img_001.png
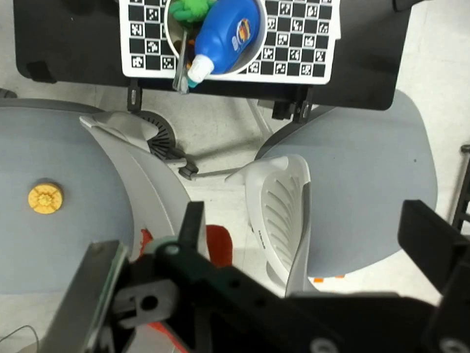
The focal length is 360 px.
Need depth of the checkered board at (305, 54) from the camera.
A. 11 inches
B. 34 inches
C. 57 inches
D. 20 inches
D
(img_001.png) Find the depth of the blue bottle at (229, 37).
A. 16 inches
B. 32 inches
A
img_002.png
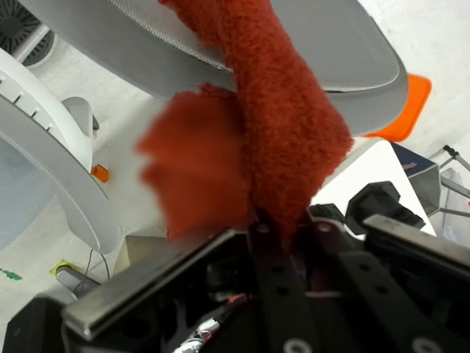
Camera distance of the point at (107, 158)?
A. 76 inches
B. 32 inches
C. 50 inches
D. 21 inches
C
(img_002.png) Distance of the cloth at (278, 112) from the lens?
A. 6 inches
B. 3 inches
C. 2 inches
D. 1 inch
A
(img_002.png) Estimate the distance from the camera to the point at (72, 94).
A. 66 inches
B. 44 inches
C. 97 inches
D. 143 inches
B
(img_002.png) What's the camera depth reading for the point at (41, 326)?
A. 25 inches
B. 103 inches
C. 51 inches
C
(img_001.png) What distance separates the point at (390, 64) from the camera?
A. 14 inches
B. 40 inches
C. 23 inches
C
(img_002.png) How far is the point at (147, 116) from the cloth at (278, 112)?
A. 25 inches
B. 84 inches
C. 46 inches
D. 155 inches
C
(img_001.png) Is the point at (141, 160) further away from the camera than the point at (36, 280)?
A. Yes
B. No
B
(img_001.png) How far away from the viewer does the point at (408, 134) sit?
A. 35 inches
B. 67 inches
A
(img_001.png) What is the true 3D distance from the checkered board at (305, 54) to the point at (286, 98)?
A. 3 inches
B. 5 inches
A
